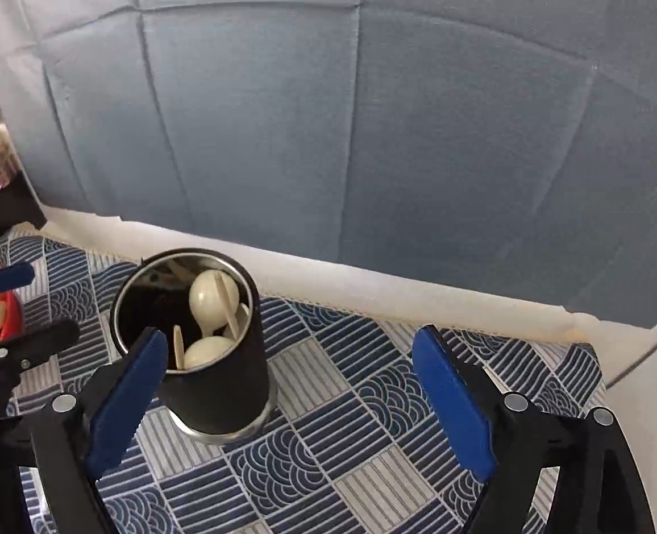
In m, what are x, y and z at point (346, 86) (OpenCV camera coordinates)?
(0.018, -0.152, 0.268)

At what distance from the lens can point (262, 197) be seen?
0.385m

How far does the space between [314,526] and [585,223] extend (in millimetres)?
411

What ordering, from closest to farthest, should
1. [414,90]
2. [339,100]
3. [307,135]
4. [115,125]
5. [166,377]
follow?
1. [166,377]
2. [414,90]
3. [339,100]
4. [307,135]
5. [115,125]

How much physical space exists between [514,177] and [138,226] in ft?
1.642

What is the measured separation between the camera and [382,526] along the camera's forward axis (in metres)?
0.261

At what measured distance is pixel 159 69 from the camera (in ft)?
0.904

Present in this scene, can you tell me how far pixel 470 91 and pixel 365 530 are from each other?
15.59 inches

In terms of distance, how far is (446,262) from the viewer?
40.0 cm

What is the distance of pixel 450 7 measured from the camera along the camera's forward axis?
0.655 feet

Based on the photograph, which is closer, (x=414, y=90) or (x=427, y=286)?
(x=414, y=90)

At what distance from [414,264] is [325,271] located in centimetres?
11.2

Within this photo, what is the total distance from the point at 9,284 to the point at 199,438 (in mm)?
226

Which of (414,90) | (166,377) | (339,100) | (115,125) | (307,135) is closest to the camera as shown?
(166,377)

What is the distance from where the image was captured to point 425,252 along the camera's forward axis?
0.395 meters

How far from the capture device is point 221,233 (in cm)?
45.0

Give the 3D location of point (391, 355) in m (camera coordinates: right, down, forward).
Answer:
(0.073, 0.100, 0.384)

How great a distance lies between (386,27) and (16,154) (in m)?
0.630

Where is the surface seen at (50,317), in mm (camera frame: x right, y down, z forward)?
(-363, 77, 351)

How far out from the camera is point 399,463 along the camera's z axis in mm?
303

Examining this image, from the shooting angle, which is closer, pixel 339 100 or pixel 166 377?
pixel 166 377

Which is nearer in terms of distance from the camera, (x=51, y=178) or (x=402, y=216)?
(x=402, y=216)

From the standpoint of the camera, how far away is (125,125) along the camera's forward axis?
0.335 metres
